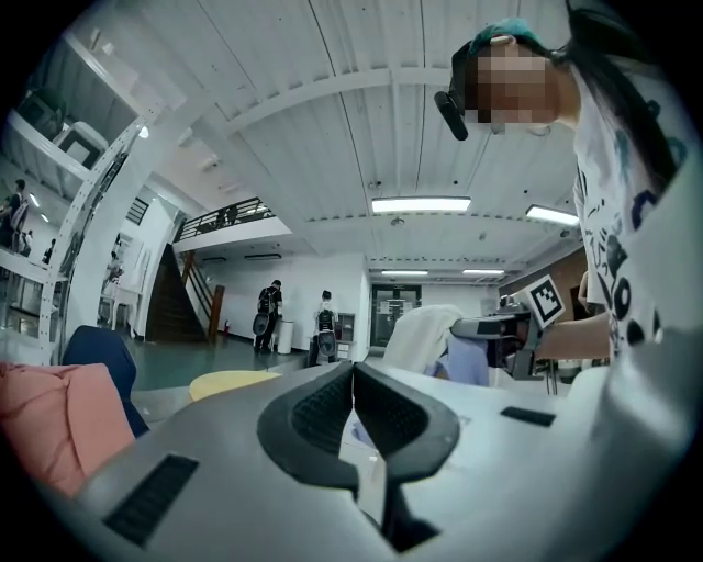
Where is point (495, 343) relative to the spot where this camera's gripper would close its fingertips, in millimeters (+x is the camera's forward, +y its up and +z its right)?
(87, -47, 219)

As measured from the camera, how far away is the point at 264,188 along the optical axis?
193.9 cm

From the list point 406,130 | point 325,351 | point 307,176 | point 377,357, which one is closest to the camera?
point 406,130

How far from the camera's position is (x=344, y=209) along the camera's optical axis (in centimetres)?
266.9

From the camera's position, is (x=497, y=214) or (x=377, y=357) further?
(x=377, y=357)

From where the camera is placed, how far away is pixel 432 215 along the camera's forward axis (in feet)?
8.283

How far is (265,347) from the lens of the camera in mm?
3242

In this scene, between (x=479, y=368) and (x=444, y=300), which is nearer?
(x=479, y=368)

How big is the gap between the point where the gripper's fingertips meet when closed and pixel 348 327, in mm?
3636

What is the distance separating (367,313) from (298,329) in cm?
202.4

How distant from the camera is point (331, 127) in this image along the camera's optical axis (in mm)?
1336

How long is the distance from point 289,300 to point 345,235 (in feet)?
7.068

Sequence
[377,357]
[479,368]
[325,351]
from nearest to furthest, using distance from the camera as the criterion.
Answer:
[479,368] < [325,351] < [377,357]

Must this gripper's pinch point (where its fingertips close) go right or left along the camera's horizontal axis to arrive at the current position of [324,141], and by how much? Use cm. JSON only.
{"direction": "left", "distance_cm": 29.5}

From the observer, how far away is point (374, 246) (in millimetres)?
3885

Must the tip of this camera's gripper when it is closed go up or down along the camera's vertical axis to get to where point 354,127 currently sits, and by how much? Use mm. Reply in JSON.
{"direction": "up", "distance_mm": 1599}

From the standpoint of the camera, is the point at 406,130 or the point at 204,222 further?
the point at 204,222

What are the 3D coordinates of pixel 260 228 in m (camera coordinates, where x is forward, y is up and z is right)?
(3.287, 1.107, -1.979)

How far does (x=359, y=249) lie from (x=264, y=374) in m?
3.592

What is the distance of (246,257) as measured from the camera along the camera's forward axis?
163.30 inches

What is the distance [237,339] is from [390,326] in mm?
5003

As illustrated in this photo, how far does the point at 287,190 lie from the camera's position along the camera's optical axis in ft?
7.427

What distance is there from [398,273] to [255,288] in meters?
4.004

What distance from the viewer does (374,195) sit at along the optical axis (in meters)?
2.294

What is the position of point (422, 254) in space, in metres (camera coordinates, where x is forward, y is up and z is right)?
(4.054, 0.646, 1.870)

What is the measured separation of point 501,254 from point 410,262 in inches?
100.18

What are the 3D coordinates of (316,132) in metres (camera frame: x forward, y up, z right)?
(1.387, 1.566, -0.358)
